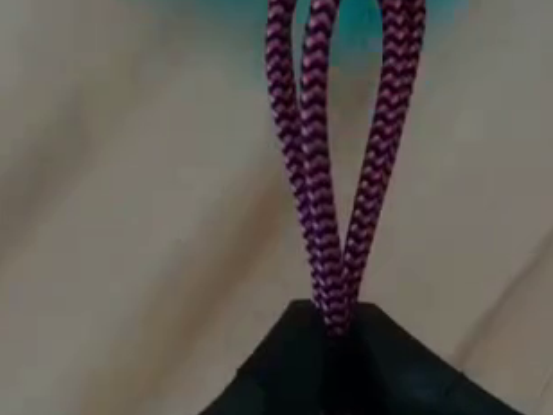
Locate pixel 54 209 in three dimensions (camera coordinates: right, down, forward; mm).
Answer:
(-71, 1, 189)

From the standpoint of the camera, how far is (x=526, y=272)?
19.3 centimetres

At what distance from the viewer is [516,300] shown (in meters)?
0.193

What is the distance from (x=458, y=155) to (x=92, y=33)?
125 millimetres

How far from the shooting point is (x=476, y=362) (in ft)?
0.632

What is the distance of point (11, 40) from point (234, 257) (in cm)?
9.9

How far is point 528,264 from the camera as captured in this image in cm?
19.3

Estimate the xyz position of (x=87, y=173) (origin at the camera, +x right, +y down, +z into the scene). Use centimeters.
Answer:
(-6.1, -1.1, 18.9)

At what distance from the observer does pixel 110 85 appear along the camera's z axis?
7.45 inches

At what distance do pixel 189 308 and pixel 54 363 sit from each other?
0.156 ft

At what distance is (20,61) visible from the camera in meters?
0.188

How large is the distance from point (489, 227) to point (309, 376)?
0.136 metres

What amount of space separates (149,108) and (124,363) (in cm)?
8.3

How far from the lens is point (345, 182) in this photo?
19.0 centimetres

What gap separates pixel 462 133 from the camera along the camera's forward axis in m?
0.192

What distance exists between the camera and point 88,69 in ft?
0.621

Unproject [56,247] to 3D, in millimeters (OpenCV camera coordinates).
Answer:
(-71, 13, 189)

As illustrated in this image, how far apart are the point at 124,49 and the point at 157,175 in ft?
0.136
